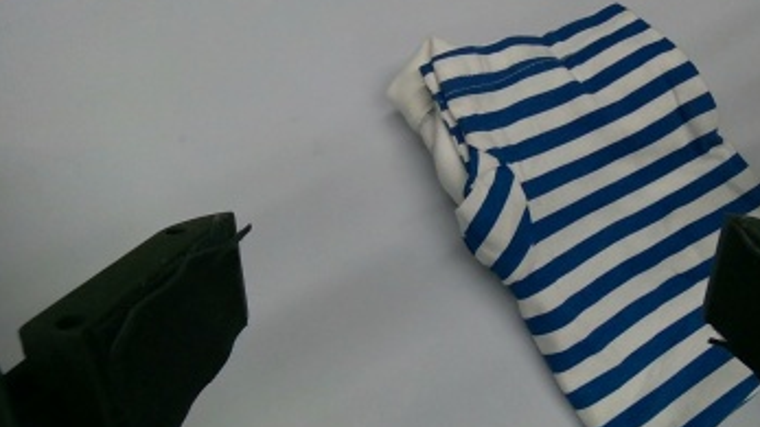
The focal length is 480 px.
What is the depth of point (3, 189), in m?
0.207
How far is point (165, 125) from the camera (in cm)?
22.7
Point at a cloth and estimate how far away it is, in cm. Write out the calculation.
Position in the image: (594, 178)
Endpoints: (504, 40), (742, 402)
Size in pixels = √((742 − 504)² + (402 − 40)²) = 433 px
True size ≈ 20.6 cm
Distance = focal length × true size / size in pixels = 480 × 20.6 / 433 = 22.8 cm
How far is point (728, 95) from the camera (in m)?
0.292
